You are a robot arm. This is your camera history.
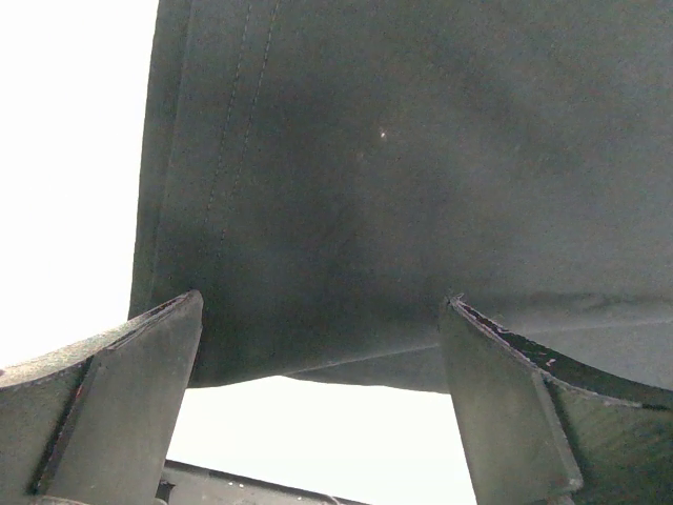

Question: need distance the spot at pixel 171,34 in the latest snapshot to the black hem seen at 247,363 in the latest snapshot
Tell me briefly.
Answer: ~5.0 inches

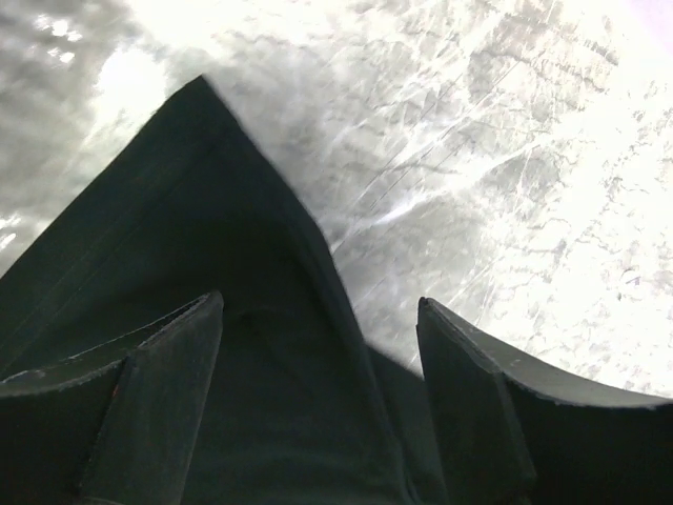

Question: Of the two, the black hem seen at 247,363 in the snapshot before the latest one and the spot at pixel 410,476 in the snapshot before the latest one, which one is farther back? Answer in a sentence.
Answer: The more distant is the spot at pixel 410,476 in the snapshot before the latest one.

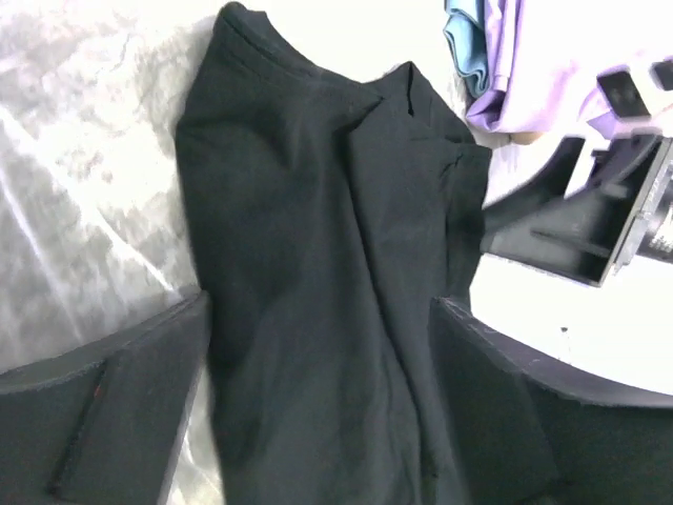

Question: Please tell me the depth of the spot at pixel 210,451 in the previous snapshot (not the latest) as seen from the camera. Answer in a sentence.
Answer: It's about 7.5 inches away.

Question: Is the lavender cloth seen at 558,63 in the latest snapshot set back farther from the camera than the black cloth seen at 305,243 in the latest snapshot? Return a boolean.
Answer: true

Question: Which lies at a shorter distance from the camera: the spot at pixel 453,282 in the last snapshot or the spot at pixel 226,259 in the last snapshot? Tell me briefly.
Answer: the spot at pixel 226,259 in the last snapshot

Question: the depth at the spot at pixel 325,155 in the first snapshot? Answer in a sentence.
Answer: I'd say 5.5 inches.

